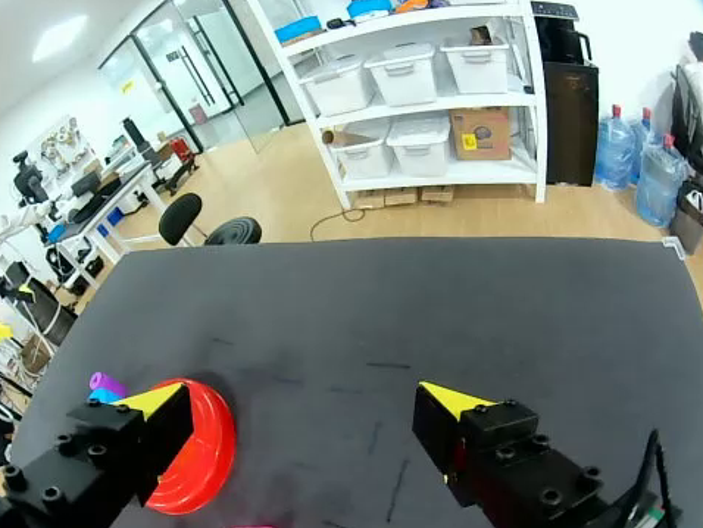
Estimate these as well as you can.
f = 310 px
Does the surface at (113, 158) fall at a range of less than 20 ft from the camera? (yes/no)
Answer: yes
Does the surface at (261, 125) fall at a range of less than 6 ft from the camera? (yes/no)
Answer: no
Does the surface at (202, 27) fall at a range of less than 20 ft from the camera? (yes/no)
Answer: yes
Does the surface at (272, 193) fall at a range of less than 3 ft from the camera? (yes/no)
Answer: no
